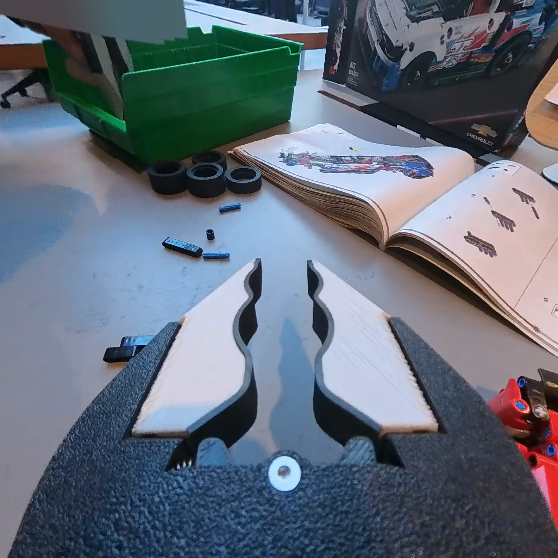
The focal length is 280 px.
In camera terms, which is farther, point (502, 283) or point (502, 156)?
point (502, 156)

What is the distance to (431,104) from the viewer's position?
0.502 metres

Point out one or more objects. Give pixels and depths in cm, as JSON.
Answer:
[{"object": "tiny black bushing", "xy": [210, 234], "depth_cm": 28.0}, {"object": "open instruction book", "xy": [406, 203], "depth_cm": 28.3}, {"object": "red partly built model", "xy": [549, 440], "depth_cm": 12.1}, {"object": "blue pin", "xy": [216, 255], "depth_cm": 26.3}, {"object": "black beam", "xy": [182, 246], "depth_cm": 26.6}]

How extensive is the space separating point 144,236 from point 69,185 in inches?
5.78

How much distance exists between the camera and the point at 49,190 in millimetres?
340

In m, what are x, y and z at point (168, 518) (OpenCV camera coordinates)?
(-0.018, 0.039, 0.044)

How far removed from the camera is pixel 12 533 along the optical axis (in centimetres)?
13.2

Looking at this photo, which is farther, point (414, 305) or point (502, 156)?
point (502, 156)

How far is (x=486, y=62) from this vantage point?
1.363 ft

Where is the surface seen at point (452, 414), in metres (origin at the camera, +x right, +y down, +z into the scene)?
(0.041, 0.032, 0.063)

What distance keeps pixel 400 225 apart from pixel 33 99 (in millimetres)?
3605

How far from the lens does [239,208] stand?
32.3 cm

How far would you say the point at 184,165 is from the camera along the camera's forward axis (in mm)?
340

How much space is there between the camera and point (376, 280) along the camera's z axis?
0.820 ft

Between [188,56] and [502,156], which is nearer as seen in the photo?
[502,156]

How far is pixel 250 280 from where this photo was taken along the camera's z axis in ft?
0.390

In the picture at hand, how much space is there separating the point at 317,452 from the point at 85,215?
31.8 centimetres

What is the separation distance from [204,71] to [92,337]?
0.323m
